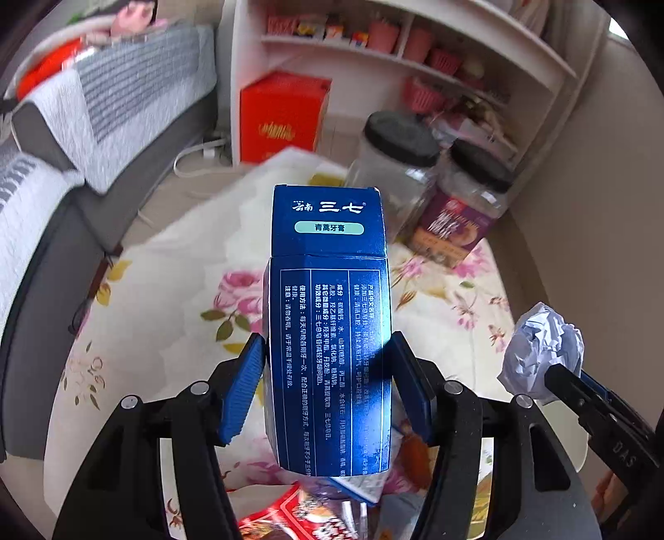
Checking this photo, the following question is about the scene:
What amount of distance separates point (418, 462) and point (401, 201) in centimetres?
29.0

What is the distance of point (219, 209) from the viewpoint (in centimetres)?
35.9

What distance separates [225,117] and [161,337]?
106.9 centimetres

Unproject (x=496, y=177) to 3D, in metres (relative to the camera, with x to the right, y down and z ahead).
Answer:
(0.195, -0.112, 0.232)

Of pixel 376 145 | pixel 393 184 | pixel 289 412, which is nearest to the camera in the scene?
pixel 289 412

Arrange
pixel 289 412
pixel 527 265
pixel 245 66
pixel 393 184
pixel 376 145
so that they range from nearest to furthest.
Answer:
pixel 289 412 → pixel 376 145 → pixel 393 184 → pixel 245 66 → pixel 527 265

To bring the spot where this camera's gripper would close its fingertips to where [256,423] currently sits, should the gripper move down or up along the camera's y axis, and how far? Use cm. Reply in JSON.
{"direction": "down", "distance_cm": 10.7}

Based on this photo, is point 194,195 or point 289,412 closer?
point 289,412

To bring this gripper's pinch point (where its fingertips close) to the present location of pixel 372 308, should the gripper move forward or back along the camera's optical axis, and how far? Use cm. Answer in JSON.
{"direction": "back", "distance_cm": 2.0}

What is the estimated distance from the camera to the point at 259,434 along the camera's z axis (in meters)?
0.202

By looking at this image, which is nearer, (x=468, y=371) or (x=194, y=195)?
(x=468, y=371)

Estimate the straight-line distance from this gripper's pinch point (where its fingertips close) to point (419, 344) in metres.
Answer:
0.194

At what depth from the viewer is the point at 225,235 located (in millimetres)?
335

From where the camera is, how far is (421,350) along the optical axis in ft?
0.914

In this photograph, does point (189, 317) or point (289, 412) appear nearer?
point (289, 412)

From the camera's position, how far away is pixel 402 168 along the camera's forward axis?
0.247 metres

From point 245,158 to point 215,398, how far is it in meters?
0.897

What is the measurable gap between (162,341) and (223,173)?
0.719 metres

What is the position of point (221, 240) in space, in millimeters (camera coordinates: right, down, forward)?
(-146, -48, 330)

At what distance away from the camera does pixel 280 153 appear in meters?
0.449

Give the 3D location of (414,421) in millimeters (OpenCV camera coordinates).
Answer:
(30, 50, 73)

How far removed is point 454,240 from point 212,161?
85.5cm

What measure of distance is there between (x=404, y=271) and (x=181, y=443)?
0.322m

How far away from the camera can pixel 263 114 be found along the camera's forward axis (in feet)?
2.193

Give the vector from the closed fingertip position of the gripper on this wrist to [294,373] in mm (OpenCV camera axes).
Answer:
(-14, 7, -28)

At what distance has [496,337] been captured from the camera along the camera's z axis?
30.3 cm

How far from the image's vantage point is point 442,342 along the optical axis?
28.7cm
